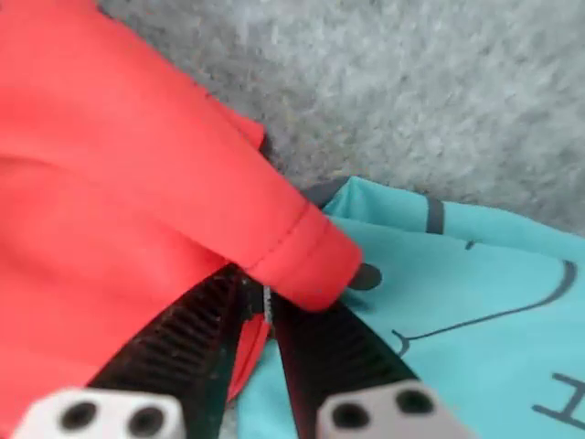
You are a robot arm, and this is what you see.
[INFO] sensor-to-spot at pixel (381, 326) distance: 4.8 inches.
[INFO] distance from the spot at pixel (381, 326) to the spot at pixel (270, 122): 2.6 inches.
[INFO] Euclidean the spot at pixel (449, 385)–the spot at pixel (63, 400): 4.4 inches.
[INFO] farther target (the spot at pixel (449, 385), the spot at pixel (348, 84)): The spot at pixel (449, 385).
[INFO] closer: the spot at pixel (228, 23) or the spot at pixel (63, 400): The spot at pixel (63, 400).
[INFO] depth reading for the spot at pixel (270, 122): 4.4 inches.
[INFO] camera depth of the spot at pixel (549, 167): 4.5 inches.
